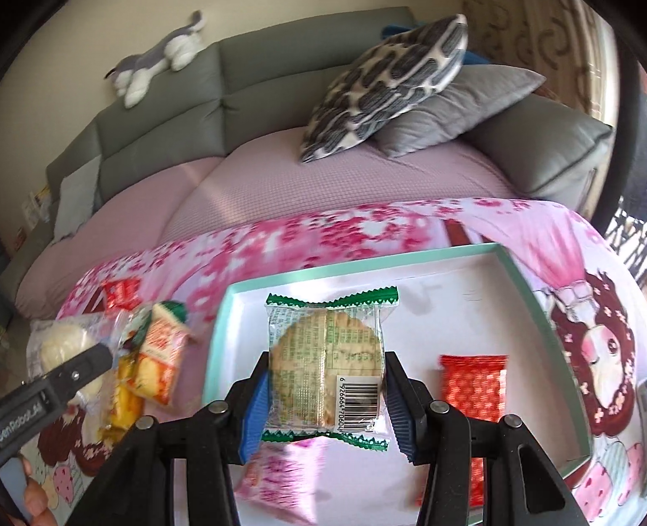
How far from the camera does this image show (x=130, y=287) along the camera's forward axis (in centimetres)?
29.7

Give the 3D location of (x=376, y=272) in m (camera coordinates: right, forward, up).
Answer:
(0.052, 0.252, -0.009)

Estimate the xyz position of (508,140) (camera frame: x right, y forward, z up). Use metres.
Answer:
(0.358, 0.371, 0.253)

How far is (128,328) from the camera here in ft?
0.81

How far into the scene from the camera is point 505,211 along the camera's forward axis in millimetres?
310

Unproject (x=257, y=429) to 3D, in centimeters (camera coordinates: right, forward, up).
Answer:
(-2.3, 7.4, -5.7)

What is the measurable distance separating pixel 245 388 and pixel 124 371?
0.21 meters

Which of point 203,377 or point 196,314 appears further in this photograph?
point 196,314

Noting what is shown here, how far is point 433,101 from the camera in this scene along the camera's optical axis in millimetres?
395

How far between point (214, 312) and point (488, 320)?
0.29 meters

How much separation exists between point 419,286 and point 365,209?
0.15 meters

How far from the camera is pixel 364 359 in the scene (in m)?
0.10

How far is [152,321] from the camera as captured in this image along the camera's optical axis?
0.22m

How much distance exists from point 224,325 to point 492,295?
0.881 ft

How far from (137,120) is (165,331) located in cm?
117.1

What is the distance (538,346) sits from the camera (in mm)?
165

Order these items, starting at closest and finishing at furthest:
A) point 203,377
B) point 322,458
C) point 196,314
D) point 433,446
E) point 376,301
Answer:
point 433,446
point 376,301
point 322,458
point 203,377
point 196,314

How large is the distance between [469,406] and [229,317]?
227mm

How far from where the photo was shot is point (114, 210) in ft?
2.35

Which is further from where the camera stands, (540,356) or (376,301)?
(540,356)

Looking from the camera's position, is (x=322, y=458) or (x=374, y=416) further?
(x=322, y=458)

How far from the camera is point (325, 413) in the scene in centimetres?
9.3

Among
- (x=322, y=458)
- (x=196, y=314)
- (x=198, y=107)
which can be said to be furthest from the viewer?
(x=198, y=107)
